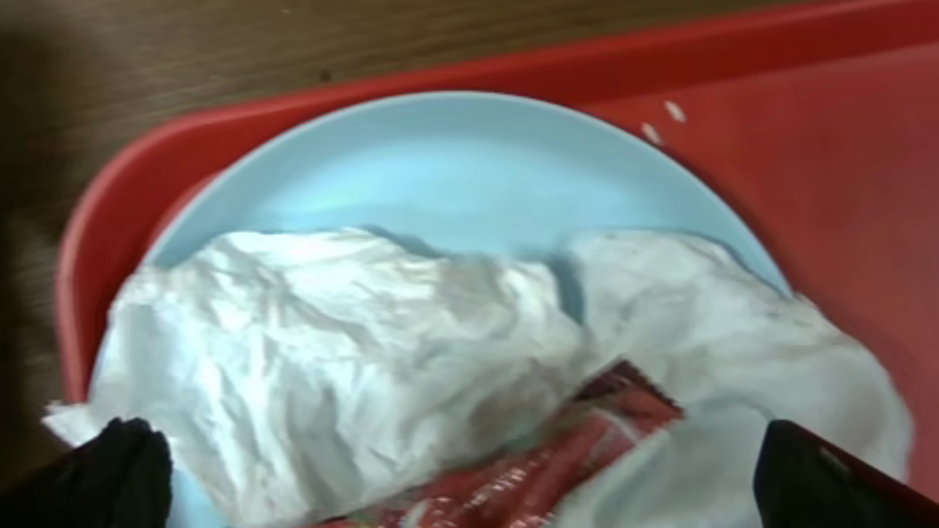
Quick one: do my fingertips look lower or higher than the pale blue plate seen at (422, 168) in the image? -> lower
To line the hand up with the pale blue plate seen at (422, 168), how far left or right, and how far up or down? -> 1.0 centimetres left; 1.3 centimetres up
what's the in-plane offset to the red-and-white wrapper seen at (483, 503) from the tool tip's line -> 0.5 centimetres right; 3.9 centimetres down
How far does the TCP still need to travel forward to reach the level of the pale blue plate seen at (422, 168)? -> 8.6 centimetres
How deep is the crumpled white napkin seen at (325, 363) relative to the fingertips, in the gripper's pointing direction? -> 6.1 centimetres
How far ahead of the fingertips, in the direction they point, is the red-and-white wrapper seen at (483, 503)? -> 2.5 centimetres
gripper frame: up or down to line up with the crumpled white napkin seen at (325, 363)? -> down
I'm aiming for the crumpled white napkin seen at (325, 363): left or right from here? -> left
